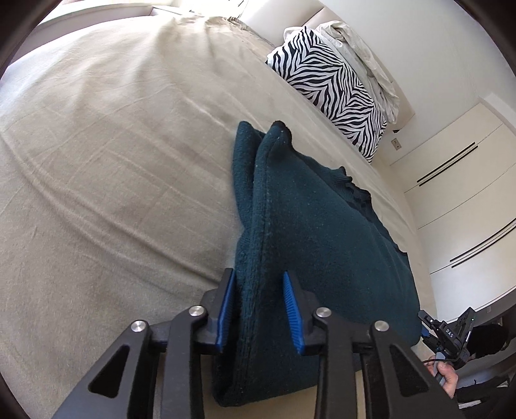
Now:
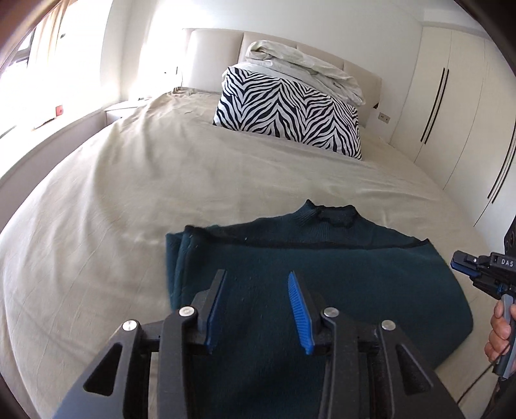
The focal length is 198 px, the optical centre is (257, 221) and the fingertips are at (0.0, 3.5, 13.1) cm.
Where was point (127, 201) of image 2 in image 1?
[189, 75]
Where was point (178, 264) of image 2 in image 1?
[261, 149]
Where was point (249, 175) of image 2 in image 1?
[298, 120]
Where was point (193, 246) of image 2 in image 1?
[281, 140]
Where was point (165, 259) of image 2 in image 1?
[232, 144]
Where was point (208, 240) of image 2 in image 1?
[288, 146]
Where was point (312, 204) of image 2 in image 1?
[344, 172]
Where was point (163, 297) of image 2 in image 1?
[223, 180]
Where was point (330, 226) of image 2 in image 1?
[352, 196]
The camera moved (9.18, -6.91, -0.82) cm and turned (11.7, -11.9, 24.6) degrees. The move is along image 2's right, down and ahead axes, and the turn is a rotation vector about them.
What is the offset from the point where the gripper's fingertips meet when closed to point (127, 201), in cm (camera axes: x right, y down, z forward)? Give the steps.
In image 1: (189, 75)
Lens distortion: significant, but it mostly cancels in the depth
Without the rotation = (189, 75) rotated by (-11.7, 11.9, -24.6) degrees = (198, 162)
Parallax in x = 198 − 127 = 71 px
Pixels from centre = 198 − 257 = -59 px
Depth = (focal length × move right − pixels from centre × move ahead) ÷ parallax = (198 × 9.18 − (-59) × (-0.82)) ÷ 71 = (1817.64 − 48.38) ÷ 71 = 1769.26 ÷ 71 = 24.9 cm
Right of the camera ≈ -19.6 cm
Down from the camera ≈ -3.0 cm
From the fingertips = (right, down, depth) − fingertips = (-19.6, -3.0, 24.9) − (0.0, 3.5, 13.1) = (-19.6, -6.5, 11.8) cm
Would the fingertips close on that exact spot? no
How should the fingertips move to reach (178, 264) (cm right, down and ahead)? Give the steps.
In image 1: (261, 149)
Lens distortion: small
Without the rotation = (261, 149) rotated by (-11.7, 11.9, -24.6) degrees = (279, 187)
Parallax in x = 279 − 178 = 101 px
Pixels from centre = 279 − 257 = 22 px
Depth = (focal length × move right − pixels from centre × move ahead) ÷ parallax = (198 × 9.18 − 22 × (-0.82)) ÷ 101 = (1817.64 − (-18.04)) ÷ 101 = 1835.68 ÷ 101 = 18.2 cm
Right of the camera ≈ -7.9 cm
Down from the camera ≈ 4.3 cm
From the fingertips = (right, down, depth) − fingertips = (-7.9, 4.3, 18.2) − (0.0, 3.5, 13.1) = (-7.9, 0.8, 5.1) cm
Would the fingertips close on that exact spot? no
